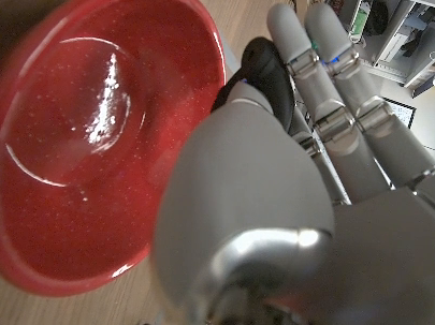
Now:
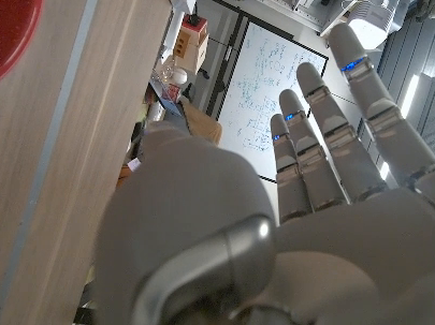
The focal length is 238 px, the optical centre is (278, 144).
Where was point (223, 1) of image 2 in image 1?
hidden
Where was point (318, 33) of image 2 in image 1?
[401, 85]
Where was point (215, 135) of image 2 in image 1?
hidden
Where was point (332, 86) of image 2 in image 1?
[423, 138]
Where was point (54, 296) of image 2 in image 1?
out of view
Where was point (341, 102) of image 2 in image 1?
[434, 152]
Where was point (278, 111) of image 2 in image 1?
hidden
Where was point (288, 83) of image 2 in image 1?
hidden
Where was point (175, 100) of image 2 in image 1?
hidden
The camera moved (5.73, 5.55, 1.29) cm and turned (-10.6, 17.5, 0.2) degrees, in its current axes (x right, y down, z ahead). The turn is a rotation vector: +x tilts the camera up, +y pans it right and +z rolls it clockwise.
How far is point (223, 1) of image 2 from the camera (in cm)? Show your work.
Match in image 1: hidden, so can't triangulate
Estimated depth ≈ 213.4 cm
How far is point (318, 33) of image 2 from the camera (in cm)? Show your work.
Match in image 1: (401, 85)
Lens distortion: small, but non-square pixels can throw off triangulation
Estimated depth ≈ 244.3 cm
